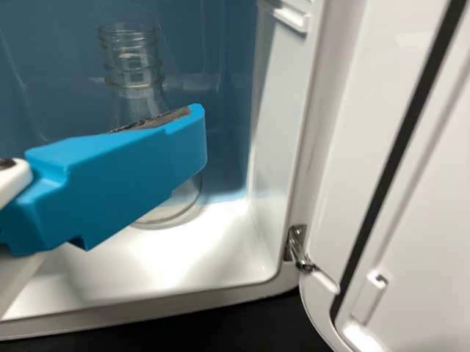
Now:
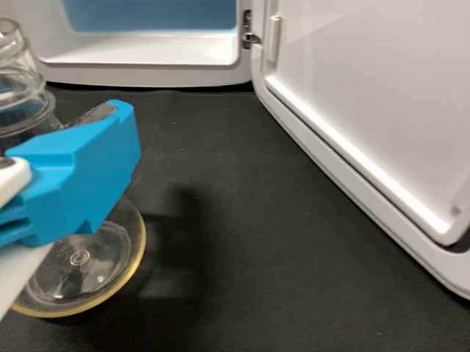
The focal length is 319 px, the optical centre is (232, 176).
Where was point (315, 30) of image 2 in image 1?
out of view
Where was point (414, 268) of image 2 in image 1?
out of view
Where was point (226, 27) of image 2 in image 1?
[228, 189]
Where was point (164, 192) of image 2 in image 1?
out of view
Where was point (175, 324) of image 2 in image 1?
out of view
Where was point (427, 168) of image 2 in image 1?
out of view
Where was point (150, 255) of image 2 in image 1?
out of view
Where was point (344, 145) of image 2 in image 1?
out of view
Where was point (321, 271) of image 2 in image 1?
out of view
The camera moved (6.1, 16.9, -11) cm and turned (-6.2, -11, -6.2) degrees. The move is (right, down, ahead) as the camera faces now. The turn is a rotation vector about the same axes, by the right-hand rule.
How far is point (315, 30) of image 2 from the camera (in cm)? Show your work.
In image 1: out of view, so can't triangulate
Estimated depth: about 22.0 cm
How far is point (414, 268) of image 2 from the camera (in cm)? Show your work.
In image 1: out of view, so can't triangulate
Estimated depth: about 19.6 cm
